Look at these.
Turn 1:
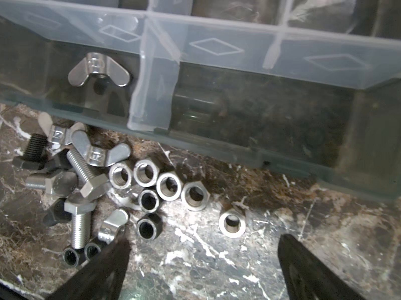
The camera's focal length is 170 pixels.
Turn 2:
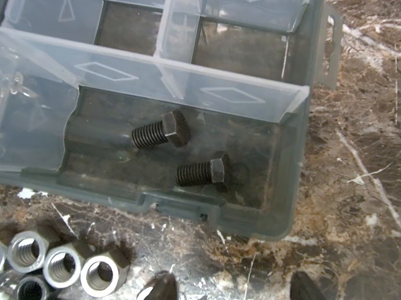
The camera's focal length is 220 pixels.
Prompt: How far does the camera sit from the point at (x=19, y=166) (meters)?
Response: Approx. 0.137 meters.

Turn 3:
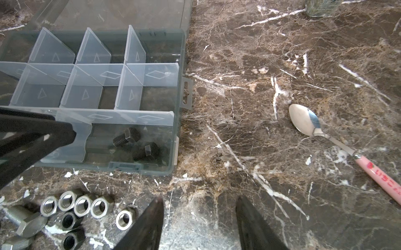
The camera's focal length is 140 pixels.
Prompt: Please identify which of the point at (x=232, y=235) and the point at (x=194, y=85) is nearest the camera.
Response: The point at (x=232, y=235).

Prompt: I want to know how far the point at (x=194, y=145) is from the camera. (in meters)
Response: Approx. 0.213 meters.

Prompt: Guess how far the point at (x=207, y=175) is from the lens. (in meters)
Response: Approx. 0.199 meters.

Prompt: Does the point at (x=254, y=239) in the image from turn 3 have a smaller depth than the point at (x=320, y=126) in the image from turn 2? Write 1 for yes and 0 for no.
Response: 1

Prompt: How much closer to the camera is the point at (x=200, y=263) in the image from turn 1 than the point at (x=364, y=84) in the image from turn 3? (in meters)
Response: 0.065 meters.

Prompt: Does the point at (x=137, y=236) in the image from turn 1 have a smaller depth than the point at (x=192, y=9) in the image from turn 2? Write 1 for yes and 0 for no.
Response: 0

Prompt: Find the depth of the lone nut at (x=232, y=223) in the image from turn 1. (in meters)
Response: Approx. 0.148 meters.

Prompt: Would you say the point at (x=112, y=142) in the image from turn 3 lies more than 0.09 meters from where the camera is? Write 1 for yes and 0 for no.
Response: 1

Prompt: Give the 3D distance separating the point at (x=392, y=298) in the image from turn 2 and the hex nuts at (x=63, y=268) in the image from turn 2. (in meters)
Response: Approx. 0.218 meters.

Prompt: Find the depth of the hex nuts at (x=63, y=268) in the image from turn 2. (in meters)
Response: Approx. 0.158 meters.

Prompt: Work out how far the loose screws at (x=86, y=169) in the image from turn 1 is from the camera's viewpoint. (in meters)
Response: Approx. 0.163 meters.

